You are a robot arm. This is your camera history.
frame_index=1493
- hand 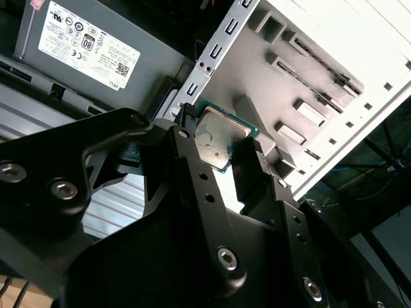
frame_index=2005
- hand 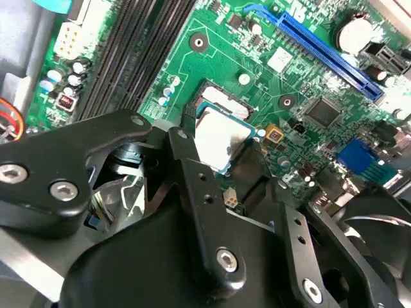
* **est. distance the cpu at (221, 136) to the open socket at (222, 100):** 38 mm.
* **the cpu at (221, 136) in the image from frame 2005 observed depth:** 150 mm.
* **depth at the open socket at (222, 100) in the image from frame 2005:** 177 mm.
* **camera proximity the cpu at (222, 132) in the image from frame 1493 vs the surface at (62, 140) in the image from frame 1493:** The surface at (62, 140) in the image from frame 1493.
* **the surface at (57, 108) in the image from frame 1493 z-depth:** 232 mm.
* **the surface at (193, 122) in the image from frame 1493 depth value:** 130 mm.
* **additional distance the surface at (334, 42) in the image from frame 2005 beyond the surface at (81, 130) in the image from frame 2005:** 78 mm.
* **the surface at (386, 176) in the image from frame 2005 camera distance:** 182 mm.
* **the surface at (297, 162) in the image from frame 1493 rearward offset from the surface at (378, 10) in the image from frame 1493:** 129 mm.
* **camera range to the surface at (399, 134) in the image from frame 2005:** 175 mm.
